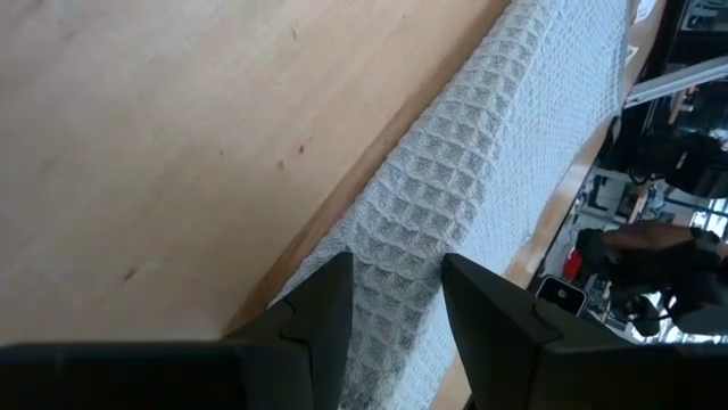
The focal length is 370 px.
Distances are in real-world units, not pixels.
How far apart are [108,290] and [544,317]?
0.08 m

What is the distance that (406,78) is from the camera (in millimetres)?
112

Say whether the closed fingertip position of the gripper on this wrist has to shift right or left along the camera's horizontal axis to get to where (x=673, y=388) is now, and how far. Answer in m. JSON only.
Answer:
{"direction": "right", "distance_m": 0.020}

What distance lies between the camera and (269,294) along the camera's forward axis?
98 mm

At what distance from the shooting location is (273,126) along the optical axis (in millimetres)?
81

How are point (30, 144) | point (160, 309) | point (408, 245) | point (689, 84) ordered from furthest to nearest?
point (689, 84)
point (408, 245)
point (160, 309)
point (30, 144)

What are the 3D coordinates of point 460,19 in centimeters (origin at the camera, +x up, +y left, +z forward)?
(6.4, -3.1, 12.3)

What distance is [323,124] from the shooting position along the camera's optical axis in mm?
92

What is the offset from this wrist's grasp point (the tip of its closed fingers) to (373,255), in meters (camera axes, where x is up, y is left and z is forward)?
(0.005, 0.008, 0.001)

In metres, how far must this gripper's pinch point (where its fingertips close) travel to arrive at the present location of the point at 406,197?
0.02

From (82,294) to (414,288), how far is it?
0.256 feet

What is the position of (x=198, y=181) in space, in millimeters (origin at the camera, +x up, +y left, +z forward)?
(5, 33, 72)

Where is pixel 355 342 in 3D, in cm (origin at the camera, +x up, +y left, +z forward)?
(-3.8, 0.3, 10.5)

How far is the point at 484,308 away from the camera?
77 mm

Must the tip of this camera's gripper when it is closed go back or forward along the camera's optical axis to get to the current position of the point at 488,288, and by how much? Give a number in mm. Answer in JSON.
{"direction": "back", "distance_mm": 31}

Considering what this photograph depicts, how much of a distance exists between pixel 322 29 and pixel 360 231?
0.183ft

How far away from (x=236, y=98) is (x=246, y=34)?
0.01 m

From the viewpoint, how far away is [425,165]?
0.12m

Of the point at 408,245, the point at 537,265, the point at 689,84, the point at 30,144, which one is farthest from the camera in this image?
the point at 689,84

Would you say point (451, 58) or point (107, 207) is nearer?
point (107, 207)

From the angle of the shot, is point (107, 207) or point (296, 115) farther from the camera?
point (296, 115)

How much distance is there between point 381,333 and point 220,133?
2.69 inches

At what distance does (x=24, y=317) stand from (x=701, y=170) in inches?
34.99

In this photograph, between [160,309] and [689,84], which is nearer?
[160,309]

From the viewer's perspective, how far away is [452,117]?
0.13 m

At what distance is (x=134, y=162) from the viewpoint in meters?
0.06

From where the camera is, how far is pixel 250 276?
0.298ft
